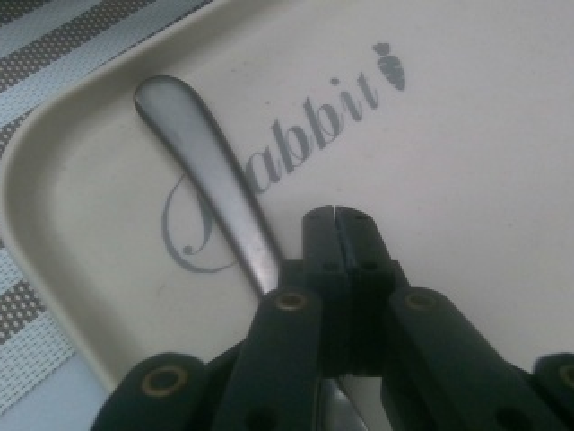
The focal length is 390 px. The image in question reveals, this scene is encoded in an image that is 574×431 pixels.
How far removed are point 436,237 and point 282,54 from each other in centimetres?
8.0

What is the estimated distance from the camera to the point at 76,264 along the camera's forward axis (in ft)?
0.354

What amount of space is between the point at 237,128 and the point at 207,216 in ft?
0.100

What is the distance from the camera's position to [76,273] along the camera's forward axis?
10.7cm

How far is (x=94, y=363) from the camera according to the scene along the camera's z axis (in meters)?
0.093

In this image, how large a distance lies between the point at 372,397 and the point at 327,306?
0.030m

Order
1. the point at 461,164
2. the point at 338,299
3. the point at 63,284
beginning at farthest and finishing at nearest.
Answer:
the point at 461,164, the point at 63,284, the point at 338,299

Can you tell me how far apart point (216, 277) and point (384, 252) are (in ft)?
0.167

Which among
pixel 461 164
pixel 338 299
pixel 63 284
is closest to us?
pixel 338 299

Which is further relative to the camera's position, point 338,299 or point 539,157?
point 539,157

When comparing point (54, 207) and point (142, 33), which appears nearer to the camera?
point (54, 207)

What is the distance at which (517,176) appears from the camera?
0.415ft

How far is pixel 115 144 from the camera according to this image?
12.0cm

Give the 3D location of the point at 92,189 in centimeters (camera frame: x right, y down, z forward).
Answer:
(-5.7, -0.8, 11.6)

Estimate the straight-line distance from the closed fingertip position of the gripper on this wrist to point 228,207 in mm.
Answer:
31

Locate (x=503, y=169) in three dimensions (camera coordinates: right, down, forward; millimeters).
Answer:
(72, -15, 127)

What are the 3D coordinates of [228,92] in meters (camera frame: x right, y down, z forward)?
(-0.019, -0.040, 0.128)

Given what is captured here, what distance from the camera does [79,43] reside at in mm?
134

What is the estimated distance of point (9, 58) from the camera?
130mm

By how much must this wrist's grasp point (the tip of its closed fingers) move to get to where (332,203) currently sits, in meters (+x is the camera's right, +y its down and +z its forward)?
(0.002, -0.011, 0.007)

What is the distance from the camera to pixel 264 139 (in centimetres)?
12.5

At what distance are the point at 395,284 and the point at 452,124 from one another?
0.077m

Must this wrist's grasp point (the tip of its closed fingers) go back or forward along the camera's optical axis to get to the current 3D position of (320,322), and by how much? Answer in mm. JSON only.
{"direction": "back", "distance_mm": 48}

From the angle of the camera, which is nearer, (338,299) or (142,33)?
(338,299)

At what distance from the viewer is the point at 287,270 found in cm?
8.3

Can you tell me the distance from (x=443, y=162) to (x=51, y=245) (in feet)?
0.394

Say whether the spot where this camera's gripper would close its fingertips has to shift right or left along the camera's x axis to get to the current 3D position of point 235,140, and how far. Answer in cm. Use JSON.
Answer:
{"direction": "left", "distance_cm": 2.8}
